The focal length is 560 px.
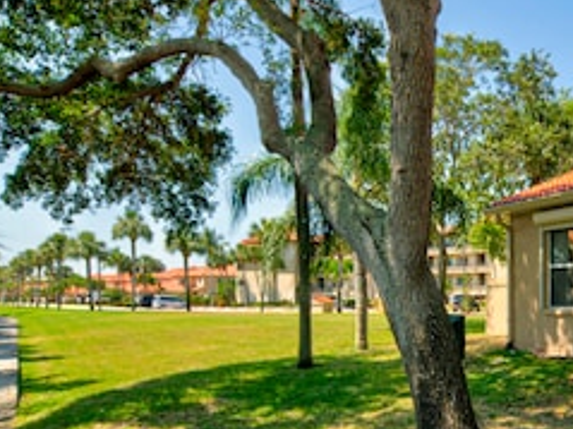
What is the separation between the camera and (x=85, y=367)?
1481cm

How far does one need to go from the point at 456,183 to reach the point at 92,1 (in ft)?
47.2

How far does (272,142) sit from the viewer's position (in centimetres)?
585

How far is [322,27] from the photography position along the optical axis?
384 inches

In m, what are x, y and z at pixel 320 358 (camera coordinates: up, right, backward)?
(-3.43, 0.91, -13.29)

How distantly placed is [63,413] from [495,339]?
32.5 feet

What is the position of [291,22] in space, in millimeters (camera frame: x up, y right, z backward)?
(1878, 177, -6202)

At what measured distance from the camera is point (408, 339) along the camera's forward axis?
13.6 ft

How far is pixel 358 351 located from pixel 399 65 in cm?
1090

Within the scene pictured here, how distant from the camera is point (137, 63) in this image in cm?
780

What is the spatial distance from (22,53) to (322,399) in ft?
22.9

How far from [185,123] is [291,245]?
5.87m

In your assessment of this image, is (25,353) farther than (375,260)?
Yes

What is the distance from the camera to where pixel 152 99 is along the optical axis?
10.2m

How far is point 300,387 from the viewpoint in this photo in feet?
31.2

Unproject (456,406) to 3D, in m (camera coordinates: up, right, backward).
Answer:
(-1.47, 1.31, -4.01)

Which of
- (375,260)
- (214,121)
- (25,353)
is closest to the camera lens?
(375,260)

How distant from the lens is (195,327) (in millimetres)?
28199

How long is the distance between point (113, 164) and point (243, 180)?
3028 mm

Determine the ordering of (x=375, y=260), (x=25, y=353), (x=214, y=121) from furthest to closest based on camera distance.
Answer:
(x=25, y=353) → (x=214, y=121) → (x=375, y=260)

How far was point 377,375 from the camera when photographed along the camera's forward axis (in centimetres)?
995
